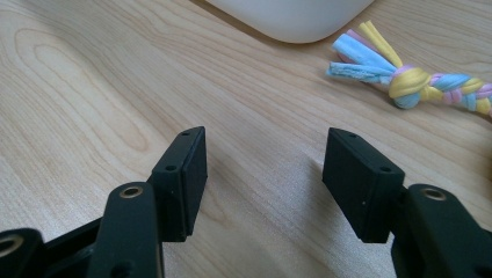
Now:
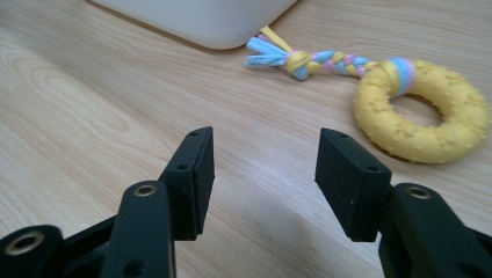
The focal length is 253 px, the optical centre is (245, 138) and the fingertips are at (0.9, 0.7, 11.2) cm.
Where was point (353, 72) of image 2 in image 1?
[485, 110]
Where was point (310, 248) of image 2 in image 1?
out of view
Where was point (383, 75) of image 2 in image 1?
out of view
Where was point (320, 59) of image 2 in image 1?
[445, 86]
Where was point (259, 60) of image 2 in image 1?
[350, 72]
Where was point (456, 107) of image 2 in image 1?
out of view
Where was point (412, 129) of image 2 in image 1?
out of view
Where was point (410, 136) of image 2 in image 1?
out of view
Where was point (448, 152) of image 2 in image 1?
out of view
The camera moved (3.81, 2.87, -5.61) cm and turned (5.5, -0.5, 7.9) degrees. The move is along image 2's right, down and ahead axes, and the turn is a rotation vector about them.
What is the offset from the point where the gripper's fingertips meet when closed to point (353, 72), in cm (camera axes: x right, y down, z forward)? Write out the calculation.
Same point in image 1: (485, 110)
Lens distortion: small
With the camera's turn undone = (485, 110) rotated by (-5.5, 0.5, -7.9) degrees = (482, 102)
Shift in x = 482 - 353 = 129 px
Pixels from centre = 482 - 245 = 237 px
Depth = (focal length * move right - pixels from centre * move ahead) / shift = (253 * 3.81 - 237 * (-5.61)) / 129 = (963.93 - (-1329.57)) / 129 = 2293.5 / 129 = 17.8 cm
Right of the camera = (x - centre x) * depth / focal length = (353 - 245) * 17.8 / 253 = 7.6 cm
Down from the camera = (y - centre y) * depth / focal length = (72 - 138) * 17.8 / 253 = -4.6 cm
Offset = (right, down, depth) - fingertips = (7.6, -4.6, 17.8) - (0.9, 0.7, 11.2) = (6.7, -5.3, 6.6) cm
Would closing now pinch that exact spot? no
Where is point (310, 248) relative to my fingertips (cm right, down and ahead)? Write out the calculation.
Same point in image 1: out of view, so can't triangulate
Depth ~ 12.1 cm
Right of the camera = (x - centre x) * depth / focal length = (310 - 245) * 12.1 / 253 = 3.1 cm
Down from the camera = (y - centre y) * depth / focal length = (248 - 138) * 12.1 / 253 = 5.3 cm
Offset = (right, down, depth) - fingertips = (3.1, 5.3, 12.1) - (0.9, 0.7, 11.2) = (2.2, 4.6, 0.9) cm
Would closing now pinch that exact spot? no
